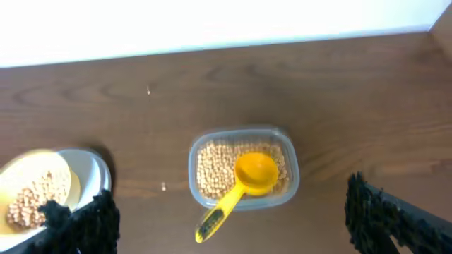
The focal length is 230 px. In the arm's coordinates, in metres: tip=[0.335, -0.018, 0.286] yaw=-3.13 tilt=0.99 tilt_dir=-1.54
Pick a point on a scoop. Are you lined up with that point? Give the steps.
Scoop: at (246, 176)
Where the gripper would land if lowered straight down: (229, 252)
Offset right in the picture ~ 0.026 m
Offset up in the picture ~ 0.098 m
Picture right, in the arm's axes = (cos(yaw), sin(yaw)) = (cos(-3.13), sin(-3.13)) = (-1.000, -0.012)
Picture up, in the arm's axes = (-sin(yaw), cos(yaw)) = (0.012, -1.000)
Move = offset right * picture right + offset up * picture up = 0.026 * (-1.000, -0.012) + 0.098 * (0.012, -1.000) = (-0.025, -0.098) m
Target = tip + move = (0.335, -0.018) + (-0.025, -0.098) = (0.310, -0.116) m
Length of the move = sqrt((-0.025)**2 + (-0.098)**2) = 0.101 m
Lined up (within 0.02 m)? 0.101 >= 0.02, so no
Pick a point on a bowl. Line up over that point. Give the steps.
Bowl: at (20, 166)
Where the gripper would land if lowered straight down: (229, 252)
Offset right in the picture ~ -0.319 m
Offset up in the picture ~ 0.110 m
Picture right, in the arm's axes = (cos(yaw), sin(yaw)) = (cos(-3.13), sin(-3.13)) = (-1.000, -0.012)
Picture up, in the arm's axes = (-sin(yaw), cos(yaw)) = (0.012, -1.000)
Move = offset right * picture right + offset up * picture up = -0.319 * (-1.000, -0.012) + 0.110 * (0.012, -1.000) = (0.320, -0.106) m
Target = tip + move = (0.335, -0.018) + (0.320, -0.106) = (0.655, -0.124) m
Length of the move = sqrt(0.320**2 + (-0.106)**2) = 0.337 m
Lined up before the move (within 0.02 m)? 0.337 >= 0.02, so no
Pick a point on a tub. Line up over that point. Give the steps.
Tub: at (192, 169)
Where the gripper would land if lowered straight down: (229, 252)
Offset right in the picture ~ -0.055 m
Offset up in the picture ~ 0.105 m
Picture right, in the arm's axes = (cos(yaw), sin(yaw)) = (cos(-3.13), sin(-3.13)) = (-1.000, -0.012)
Picture up, in the arm's axes = (-sin(yaw), cos(yaw)) = (0.012, -1.000)
Move = offset right * picture right + offset up * picture up = -0.055 * (-1.000, -0.012) + 0.105 * (0.012, -1.000) = (0.056, -0.104) m
Target = tip + move = (0.335, -0.018) + (0.056, -0.104) = (0.391, -0.122) m
Length of the move = sqrt(0.056**2 + (-0.104)**2) = 0.118 m
Lined up before the move (within 0.02 m)? 0.118 >= 0.02, so no
